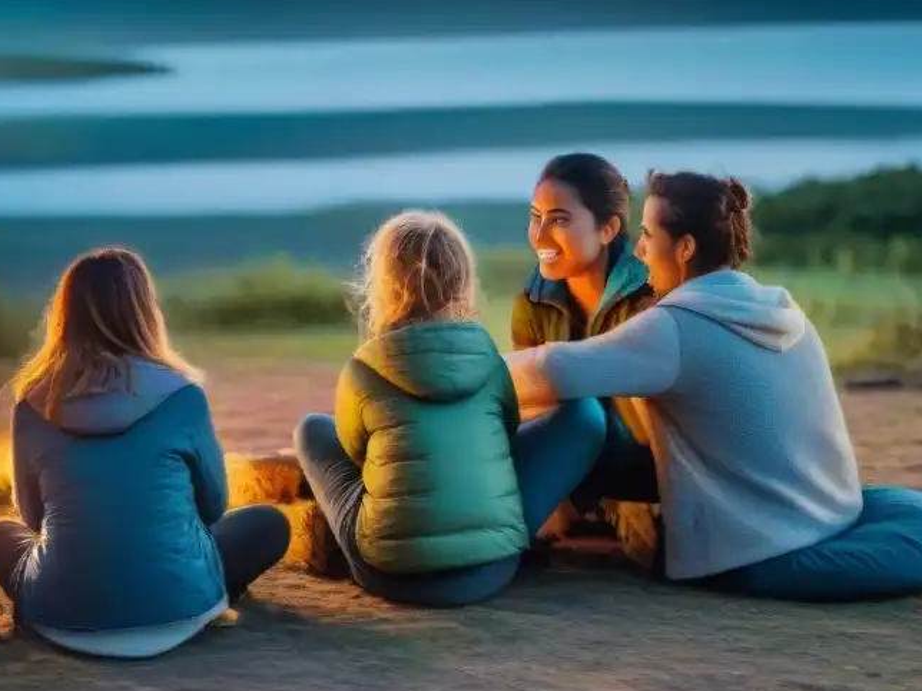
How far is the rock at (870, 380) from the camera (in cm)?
1076.6
